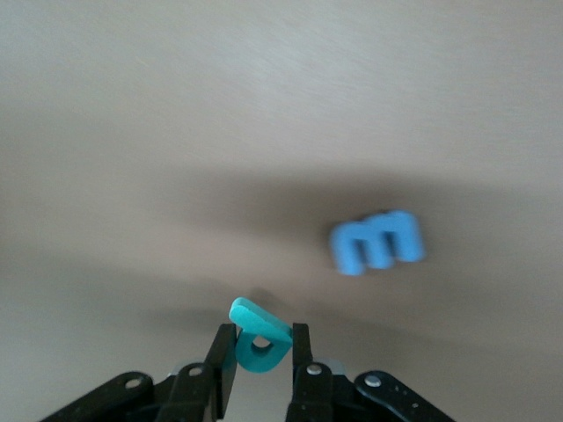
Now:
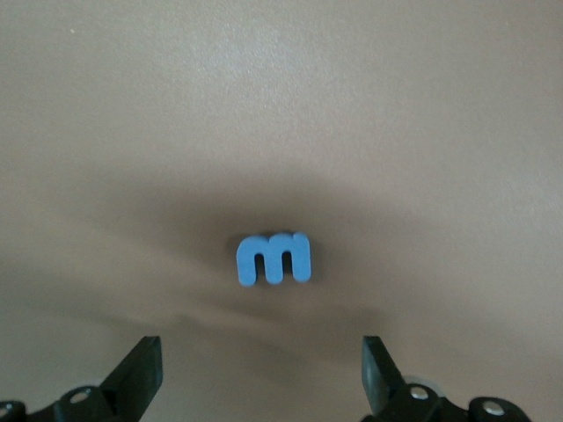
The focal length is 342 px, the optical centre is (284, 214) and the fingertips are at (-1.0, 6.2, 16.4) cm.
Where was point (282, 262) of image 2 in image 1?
[385, 244]
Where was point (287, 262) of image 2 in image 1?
[391, 244]
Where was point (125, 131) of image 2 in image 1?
[200, 140]
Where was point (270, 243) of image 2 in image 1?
[369, 227]
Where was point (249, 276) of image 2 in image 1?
[349, 263]
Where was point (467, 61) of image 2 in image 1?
out of view
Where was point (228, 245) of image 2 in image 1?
[321, 235]
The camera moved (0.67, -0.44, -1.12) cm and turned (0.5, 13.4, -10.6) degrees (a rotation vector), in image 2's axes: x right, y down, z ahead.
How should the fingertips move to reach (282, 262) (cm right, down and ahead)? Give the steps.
Match in image 1: (385, 244)
Lens distortion: small
Without the rotation = (385, 244) rotated by (-0.5, -13.4, 10.6) degrees = (296, 256)
Parallax in x = 296 - 282 = 14 px
Pixels from centre = 296 - 284 = 12 px
Depth = (focal length × move right - pixels from centre × move ahead) / parallax = (342 × 0.67 - 12 × (-1.12)) / 14 = (229.14 - (-13.44)) / 14 = 242.58 / 14 = 17.3 cm
Right of the camera = (x - centre x) × depth / focal length = (282 - 284) × 17.3 / 342 = -0.1 cm
Down from the camera = (y - centre y) × depth / focal length = (262 - 214) × 17.3 / 342 = 2.4 cm
From the fingertips = (right, down, depth) - fingertips = (-0.1, 2.4, 17.3) - (-1.0, 6.2, 16.4) = (0.9, -3.8, 0.9) cm
Between the fingers? no
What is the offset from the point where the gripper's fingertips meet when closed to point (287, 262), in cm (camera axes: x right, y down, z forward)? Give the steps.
Match in image 1: (391, 244)
Lens distortion: small
Without the rotation = (391, 244) rotated by (-0.5, -13.4, 10.6) degrees = (301, 257)
Parallax in x = 301 - 287 = 14 px
Pixels from centre = 301 - 284 = 17 px
Depth = (focal length × move right - pixels from centre × move ahead) / parallax = (342 × 0.67 - 17 × (-1.12)) / 14 = (229.14 - (-19.04)) / 14 = 248.18 / 14 = 17.7 cm
Right of the camera = (x - centre x) × depth / focal length = (287 - 284) × 17.7 / 342 = 0.2 cm
Down from the camera = (y - centre y) × depth / focal length = (262 - 214) × 17.7 / 342 = 2.5 cm
From the fingertips = (right, down, depth) - fingertips = (0.2, 2.5, 17.7) - (-1.0, 6.2, 16.4) = (1.2, -3.7, 1.3) cm
Between the fingers? no
